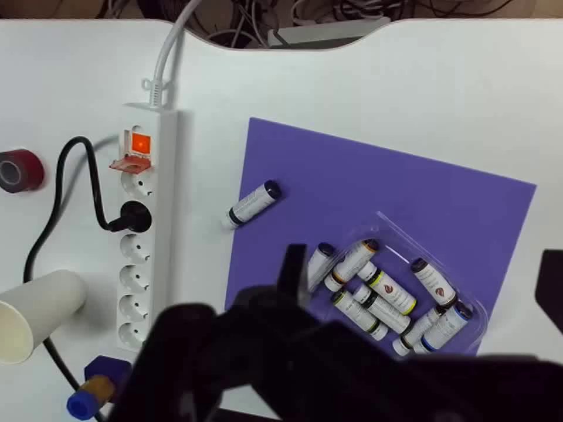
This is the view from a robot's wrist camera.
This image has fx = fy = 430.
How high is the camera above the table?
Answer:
18.8 in
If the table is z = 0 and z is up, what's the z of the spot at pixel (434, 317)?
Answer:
1.1 in
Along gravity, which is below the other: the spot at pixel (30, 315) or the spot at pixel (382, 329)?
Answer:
the spot at pixel (382, 329)
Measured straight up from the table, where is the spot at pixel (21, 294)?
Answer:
3.1 in
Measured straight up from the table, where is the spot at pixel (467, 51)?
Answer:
0.0 in
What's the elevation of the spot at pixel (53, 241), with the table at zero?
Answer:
0.0 in
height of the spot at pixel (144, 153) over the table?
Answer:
1.3 in
